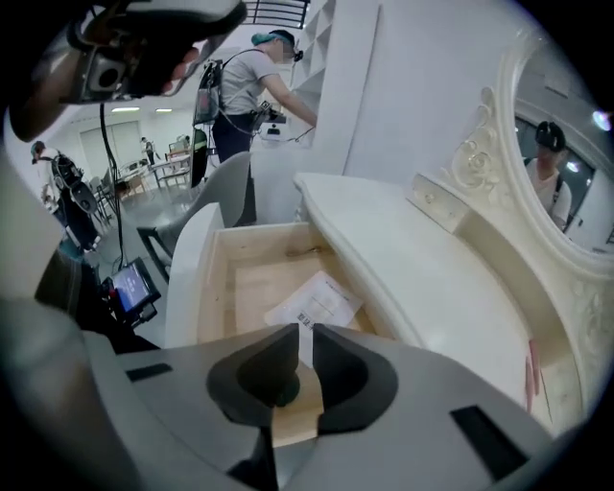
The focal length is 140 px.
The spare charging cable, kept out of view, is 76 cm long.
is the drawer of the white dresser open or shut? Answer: It's open
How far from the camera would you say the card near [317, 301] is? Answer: 256 millimeters.
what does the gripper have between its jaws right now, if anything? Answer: It doesn't appear to be holding anything.
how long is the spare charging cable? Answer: 76 cm
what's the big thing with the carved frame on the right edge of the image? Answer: It's a mirror in an ornate cream-white frame.
